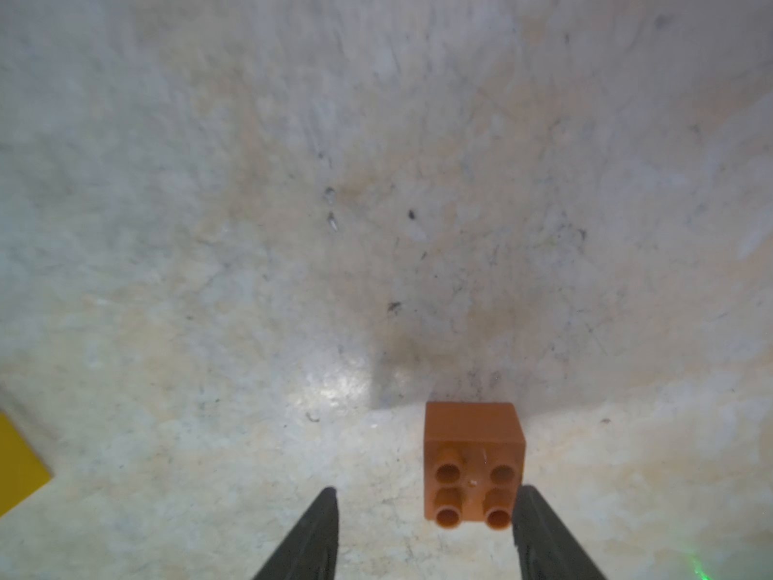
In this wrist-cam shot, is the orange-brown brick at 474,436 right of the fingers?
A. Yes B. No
A
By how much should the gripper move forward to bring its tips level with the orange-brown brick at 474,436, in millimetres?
9 mm.
